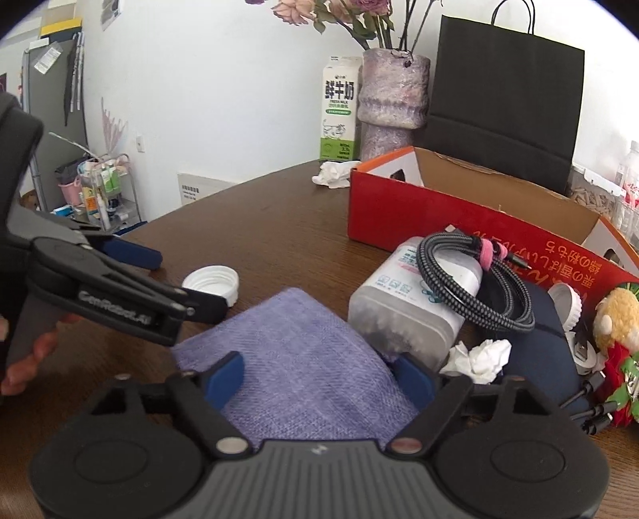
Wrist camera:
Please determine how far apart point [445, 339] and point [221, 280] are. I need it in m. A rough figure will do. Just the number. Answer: 0.15
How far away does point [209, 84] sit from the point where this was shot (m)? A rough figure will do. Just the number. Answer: 0.77
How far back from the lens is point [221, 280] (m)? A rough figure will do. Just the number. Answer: 0.21
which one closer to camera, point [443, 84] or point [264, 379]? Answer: point [264, 379]
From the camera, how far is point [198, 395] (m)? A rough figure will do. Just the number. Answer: 0.08
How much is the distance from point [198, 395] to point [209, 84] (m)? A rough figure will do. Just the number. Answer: 1.05
